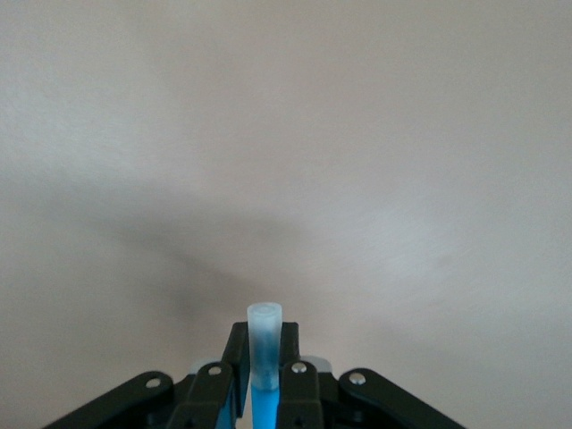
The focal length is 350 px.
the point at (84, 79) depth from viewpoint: 30.1 cm
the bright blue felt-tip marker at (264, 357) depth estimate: 15.0 cm
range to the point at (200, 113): 29.9 cm
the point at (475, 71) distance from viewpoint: 29.8 cm
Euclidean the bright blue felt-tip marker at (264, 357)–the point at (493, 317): 23.2 cm
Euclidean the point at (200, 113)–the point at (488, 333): 30.8 cm
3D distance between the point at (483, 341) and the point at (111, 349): 31.4 cm
